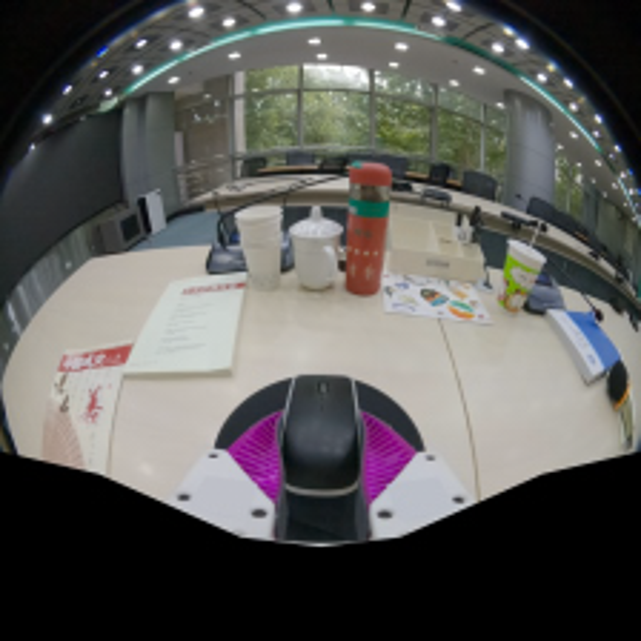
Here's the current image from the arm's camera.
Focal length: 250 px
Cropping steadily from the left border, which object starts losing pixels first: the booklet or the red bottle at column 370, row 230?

The booklet

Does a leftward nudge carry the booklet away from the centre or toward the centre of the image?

Away from the centre

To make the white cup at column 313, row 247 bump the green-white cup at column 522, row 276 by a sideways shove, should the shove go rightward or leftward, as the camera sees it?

Rightward

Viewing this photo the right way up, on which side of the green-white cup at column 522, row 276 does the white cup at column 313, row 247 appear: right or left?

Left

